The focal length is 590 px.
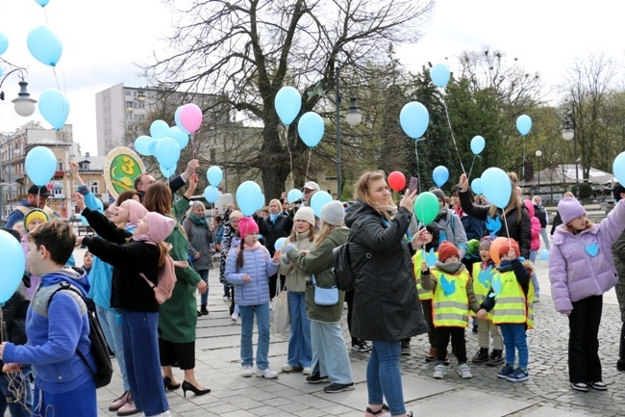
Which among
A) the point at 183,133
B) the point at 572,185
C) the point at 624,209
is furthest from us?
the point at 572,185

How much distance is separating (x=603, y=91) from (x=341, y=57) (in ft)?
108

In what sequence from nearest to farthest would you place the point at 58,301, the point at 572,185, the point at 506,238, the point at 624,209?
the point at 58,301 → the point at 624,209 → the point at 506,238 → the point at 572,185

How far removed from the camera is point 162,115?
22.0 meters

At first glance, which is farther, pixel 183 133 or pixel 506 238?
pixel 183 133

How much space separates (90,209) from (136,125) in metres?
45.1

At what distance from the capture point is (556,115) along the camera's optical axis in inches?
1932

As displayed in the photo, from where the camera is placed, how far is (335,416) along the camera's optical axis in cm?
503

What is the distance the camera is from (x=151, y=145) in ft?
27.5

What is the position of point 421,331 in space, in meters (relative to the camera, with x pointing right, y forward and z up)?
(0.82, 4.38, -0.92)

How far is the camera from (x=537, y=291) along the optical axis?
35.3 feet

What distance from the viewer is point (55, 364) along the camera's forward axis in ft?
10.4

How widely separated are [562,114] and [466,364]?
4785 centimetres

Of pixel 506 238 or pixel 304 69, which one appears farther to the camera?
pixel 304 69

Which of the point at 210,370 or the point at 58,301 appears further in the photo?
the point at 210,370

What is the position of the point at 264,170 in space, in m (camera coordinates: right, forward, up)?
(-1.78, 21.88, 1.40)

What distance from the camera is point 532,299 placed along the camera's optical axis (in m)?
6.07

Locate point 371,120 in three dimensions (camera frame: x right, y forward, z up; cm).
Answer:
(240, 2375, 355)

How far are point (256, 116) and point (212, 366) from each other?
53.6 feet

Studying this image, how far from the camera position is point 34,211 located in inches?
269

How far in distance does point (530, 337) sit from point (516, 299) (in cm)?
222

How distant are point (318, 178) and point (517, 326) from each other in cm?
2618

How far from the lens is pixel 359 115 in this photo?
592 inches
